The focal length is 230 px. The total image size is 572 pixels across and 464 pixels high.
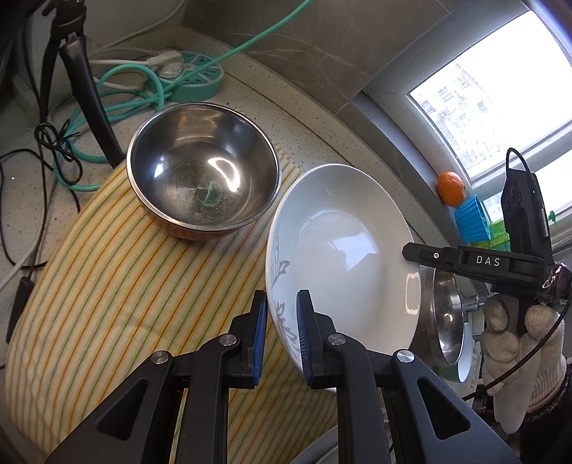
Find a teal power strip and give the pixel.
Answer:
(199, 74)

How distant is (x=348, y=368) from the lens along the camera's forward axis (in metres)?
0.061

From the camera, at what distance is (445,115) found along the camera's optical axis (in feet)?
1.159

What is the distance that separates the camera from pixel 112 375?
10.0cm

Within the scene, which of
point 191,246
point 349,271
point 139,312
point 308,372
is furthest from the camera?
point 349,271

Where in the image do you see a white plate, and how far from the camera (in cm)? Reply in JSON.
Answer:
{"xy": [341, 251], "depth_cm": 18.8}

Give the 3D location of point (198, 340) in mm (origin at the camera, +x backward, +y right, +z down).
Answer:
(-145, -66, 81)

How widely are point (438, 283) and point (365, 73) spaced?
328 mm

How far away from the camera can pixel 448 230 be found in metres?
0.410

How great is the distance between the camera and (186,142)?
0.515 ft

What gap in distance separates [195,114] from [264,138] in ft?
0.195

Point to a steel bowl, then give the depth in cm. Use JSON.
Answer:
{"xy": [203, 171], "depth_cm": 17.2}

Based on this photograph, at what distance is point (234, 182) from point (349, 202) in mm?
105

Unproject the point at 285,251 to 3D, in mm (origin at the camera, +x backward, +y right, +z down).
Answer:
(-149, 0, 13)

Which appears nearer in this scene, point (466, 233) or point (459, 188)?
point (459, 188)

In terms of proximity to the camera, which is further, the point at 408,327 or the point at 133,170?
the point at 408,327

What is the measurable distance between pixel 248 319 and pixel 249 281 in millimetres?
90

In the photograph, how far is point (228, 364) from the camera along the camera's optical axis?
0.221ft

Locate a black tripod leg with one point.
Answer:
(89,94)

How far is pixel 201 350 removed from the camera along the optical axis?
0.069m

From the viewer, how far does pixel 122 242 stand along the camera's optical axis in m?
0.137

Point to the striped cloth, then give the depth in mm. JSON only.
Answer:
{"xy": [122, 288], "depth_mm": 128}
